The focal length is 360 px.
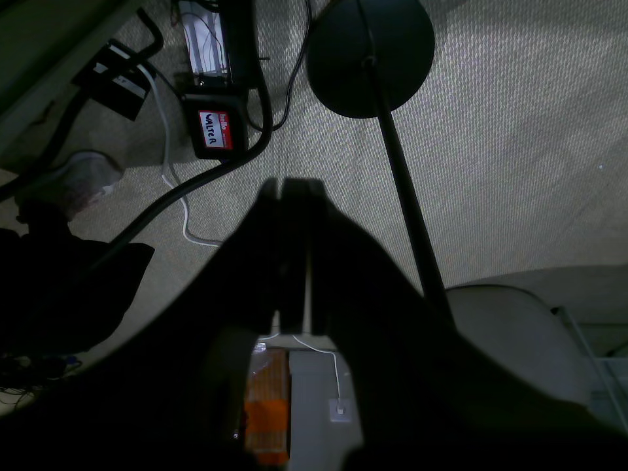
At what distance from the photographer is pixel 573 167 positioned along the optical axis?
83.6 centimetres

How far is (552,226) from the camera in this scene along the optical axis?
98.3 centimetres

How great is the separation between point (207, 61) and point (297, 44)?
0.505 ft

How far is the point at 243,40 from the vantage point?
0.54 metres

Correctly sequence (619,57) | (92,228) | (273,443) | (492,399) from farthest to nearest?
1. (273,443)
2. (92,228)
3. (619,57)
4. (492,399)

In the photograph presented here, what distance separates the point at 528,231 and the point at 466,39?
1.963ft

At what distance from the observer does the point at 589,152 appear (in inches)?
31.62

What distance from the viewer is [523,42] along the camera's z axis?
0.62m

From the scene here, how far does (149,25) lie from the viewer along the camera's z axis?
1.853 ft

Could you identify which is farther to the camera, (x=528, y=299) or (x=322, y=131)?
(x=528, y=299)

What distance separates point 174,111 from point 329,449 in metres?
1.32

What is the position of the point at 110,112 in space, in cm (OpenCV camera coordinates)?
(-39.6, -24.0, 68.1)

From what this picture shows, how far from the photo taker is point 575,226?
98.6 centimetres

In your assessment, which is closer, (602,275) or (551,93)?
(551,93)

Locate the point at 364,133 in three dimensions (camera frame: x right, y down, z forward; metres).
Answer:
(0.102, -0.210, 0.742)

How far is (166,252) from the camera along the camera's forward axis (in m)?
1.02

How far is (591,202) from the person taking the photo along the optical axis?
0.92 meters

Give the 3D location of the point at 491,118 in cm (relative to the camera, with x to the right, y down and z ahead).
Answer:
(35.3, -23.3, 72.9)

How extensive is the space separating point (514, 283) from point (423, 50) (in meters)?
0.89

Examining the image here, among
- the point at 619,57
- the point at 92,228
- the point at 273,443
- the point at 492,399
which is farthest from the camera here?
the point at 273,443

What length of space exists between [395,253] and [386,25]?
624mm

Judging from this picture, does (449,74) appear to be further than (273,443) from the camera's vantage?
No

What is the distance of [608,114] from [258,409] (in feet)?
4.70
